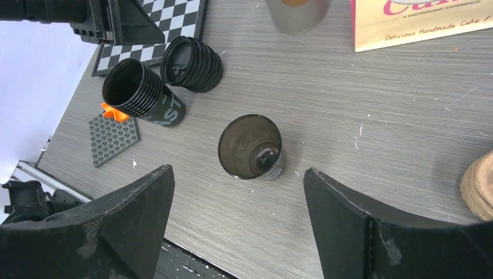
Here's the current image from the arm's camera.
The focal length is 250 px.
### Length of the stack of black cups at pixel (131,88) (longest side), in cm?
about 14.7 centimeters

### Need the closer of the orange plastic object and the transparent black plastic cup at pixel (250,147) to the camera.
the transparent black plastic cup

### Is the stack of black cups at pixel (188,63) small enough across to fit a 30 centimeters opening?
yes

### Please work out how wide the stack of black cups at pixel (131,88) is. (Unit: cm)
about 7.9 centimeters

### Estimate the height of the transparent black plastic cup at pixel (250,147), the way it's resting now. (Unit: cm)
about 9.3 centimeters

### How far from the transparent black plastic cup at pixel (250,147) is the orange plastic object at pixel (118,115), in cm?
about 33.2 centimeters

